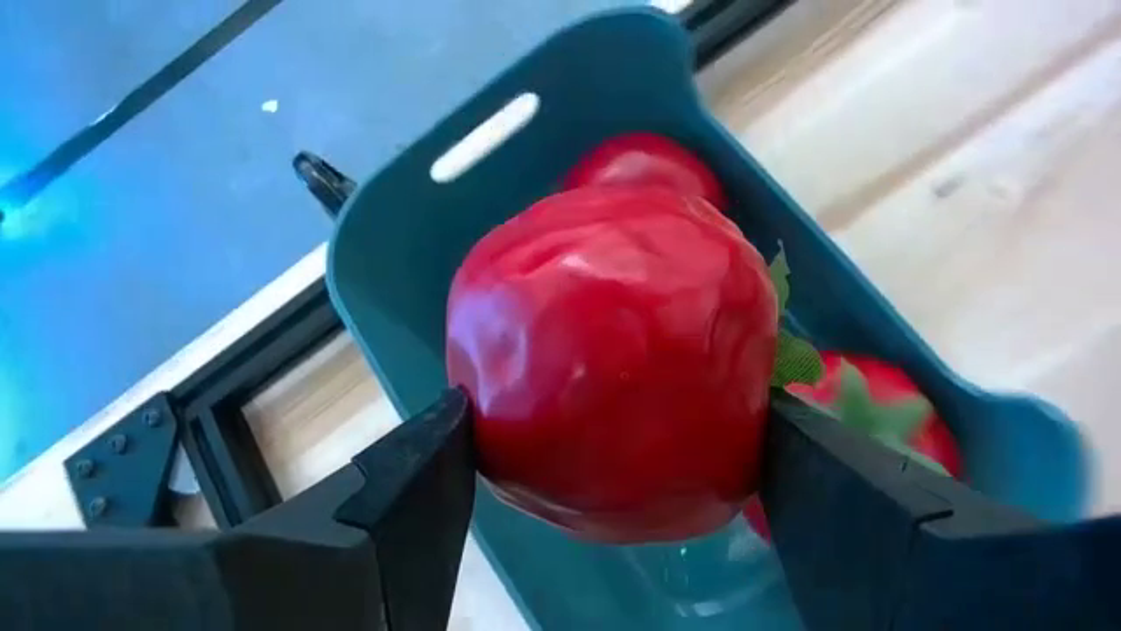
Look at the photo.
will need to grip the red tomato near x=613, y=307, how wide is it
(in cm) -> 5.3
Quick one: depth of the red tomato near x=613, y=307? (in cm) -> 8.0
